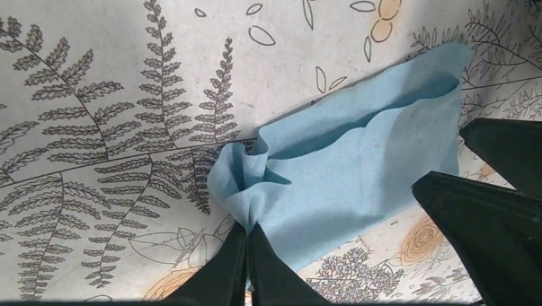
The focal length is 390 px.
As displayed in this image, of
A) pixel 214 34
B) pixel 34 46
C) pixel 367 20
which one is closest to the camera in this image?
pixel 34 46

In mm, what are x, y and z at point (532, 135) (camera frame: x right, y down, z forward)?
(111, -7, 168)

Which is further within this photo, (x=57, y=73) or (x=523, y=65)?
(x=523, y=65)

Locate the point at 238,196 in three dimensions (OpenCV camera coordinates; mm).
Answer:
(-11, 15, 132)

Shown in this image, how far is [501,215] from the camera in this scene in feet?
0.439

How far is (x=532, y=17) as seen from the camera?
0.574 feet

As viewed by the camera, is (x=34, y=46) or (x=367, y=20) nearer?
(x=34, y=46)

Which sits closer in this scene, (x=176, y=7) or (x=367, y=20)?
(x=176, y=7)

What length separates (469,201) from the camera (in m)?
0.141

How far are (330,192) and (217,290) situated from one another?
0.090 meters

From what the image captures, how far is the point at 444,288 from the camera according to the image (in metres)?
0.283

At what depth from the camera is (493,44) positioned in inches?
6.72

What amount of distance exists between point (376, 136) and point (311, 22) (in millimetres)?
59

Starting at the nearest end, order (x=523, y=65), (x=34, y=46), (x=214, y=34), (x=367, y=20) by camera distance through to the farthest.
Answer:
1. (x=34, y=46)
2. (x=214, y=34)
3. (x=367, y=20)
4. (x=523, y=65)

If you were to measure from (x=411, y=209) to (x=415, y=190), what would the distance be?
5.1 cm

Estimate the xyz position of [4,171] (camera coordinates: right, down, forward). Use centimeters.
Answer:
(-7.0, 0.5, 9.7)

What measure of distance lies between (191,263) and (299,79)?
79 millimetres

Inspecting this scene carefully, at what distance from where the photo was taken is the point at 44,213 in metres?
0.107

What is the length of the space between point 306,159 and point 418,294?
177mm

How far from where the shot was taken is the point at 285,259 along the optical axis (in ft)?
0.541

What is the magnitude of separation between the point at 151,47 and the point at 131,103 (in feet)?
0.053

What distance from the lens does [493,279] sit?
0.146 metres

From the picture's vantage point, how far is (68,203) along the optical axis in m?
0.110
